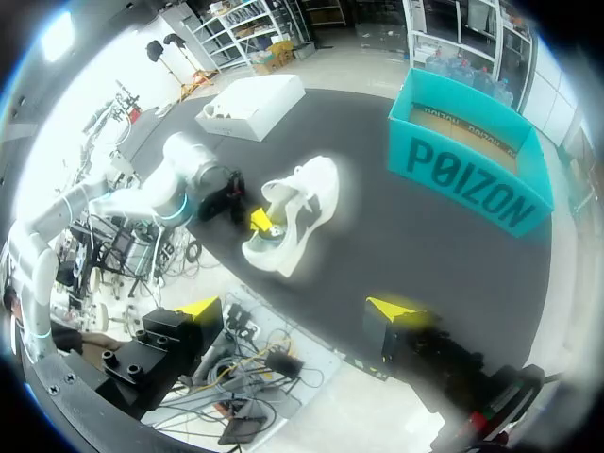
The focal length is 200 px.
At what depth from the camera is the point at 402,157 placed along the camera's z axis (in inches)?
14.04

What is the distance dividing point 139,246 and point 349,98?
204.7 cm

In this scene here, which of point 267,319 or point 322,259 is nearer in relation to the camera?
point 322,259

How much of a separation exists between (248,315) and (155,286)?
1.254m

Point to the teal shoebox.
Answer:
(467, 174)

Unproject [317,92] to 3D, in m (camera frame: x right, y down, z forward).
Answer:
(0.085, -0.525, 0.632)

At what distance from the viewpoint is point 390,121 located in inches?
11.65

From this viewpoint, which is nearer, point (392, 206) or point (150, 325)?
point (150, 325)

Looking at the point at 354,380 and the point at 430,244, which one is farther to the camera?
the point at 354,380

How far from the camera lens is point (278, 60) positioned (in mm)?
2381

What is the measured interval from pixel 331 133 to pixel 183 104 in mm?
1414

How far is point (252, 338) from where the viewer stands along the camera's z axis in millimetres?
1003

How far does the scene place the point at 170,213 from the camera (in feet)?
1.338

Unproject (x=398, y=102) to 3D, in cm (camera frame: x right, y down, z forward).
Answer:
(21.7, -26.6, 31.5)

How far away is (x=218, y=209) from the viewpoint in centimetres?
38.8

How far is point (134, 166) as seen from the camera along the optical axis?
108.9 cm

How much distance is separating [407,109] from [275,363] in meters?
1.239

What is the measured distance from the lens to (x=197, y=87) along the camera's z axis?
3581 millimetres

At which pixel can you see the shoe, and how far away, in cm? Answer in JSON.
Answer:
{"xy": [293, 217], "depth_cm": 34.6}
